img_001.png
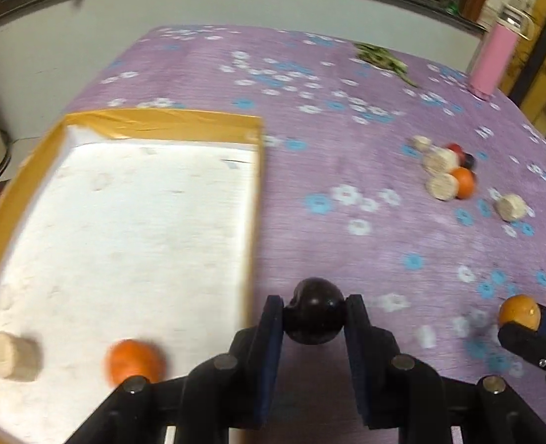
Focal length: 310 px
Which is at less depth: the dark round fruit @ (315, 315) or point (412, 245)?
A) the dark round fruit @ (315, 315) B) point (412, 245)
A
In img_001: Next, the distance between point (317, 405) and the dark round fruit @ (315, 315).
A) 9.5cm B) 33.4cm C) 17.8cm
A
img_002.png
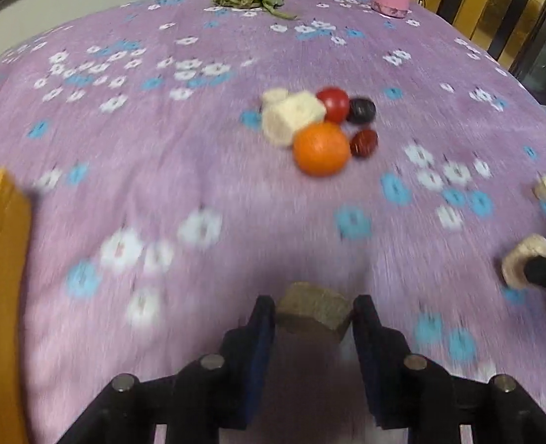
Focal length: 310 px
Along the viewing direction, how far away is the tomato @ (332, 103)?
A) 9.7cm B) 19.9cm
B
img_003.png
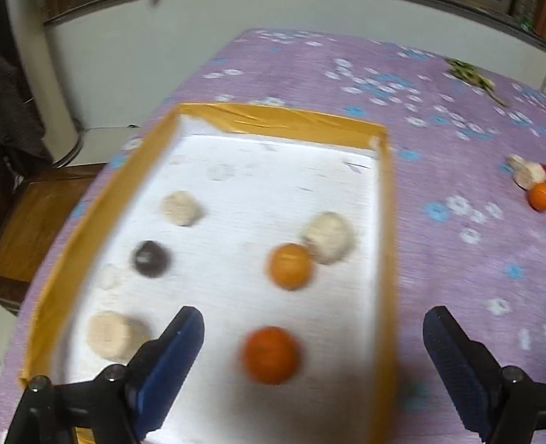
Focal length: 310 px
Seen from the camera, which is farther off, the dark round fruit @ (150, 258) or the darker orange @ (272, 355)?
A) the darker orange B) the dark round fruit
B
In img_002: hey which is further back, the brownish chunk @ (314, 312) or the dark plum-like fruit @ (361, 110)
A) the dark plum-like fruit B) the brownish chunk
A
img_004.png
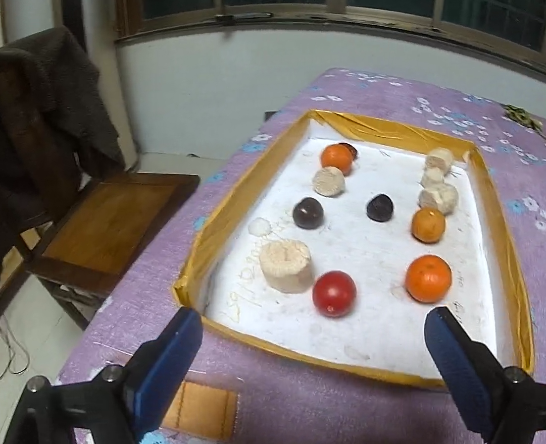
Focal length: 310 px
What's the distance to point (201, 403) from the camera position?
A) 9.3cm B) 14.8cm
B
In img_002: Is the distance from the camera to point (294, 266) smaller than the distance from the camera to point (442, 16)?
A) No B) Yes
B
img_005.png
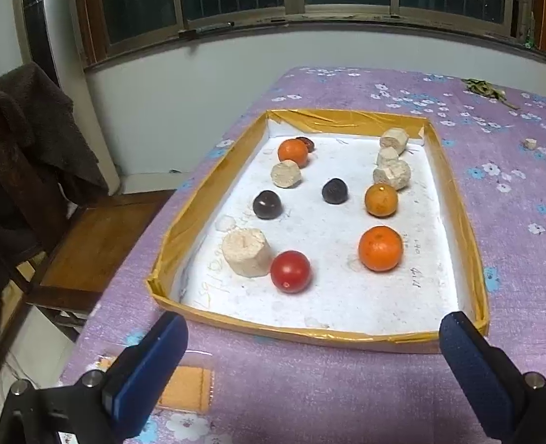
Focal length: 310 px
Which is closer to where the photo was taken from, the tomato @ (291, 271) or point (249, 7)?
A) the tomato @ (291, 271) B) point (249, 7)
A
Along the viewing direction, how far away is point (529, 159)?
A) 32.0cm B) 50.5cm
A
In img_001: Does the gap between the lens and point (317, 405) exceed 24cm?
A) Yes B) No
B
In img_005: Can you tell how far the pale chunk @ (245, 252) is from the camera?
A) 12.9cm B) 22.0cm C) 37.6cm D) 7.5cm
B
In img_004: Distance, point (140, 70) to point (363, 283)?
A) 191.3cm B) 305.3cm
A
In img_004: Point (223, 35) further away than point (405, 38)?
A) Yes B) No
A
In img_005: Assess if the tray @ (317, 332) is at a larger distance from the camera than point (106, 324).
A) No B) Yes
A
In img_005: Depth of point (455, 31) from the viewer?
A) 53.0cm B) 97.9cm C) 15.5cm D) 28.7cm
B
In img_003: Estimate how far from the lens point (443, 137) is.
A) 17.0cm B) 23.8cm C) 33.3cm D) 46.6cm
C
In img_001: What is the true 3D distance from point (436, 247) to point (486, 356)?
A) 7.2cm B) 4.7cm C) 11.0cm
C
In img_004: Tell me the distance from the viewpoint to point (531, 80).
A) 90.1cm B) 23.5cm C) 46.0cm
A
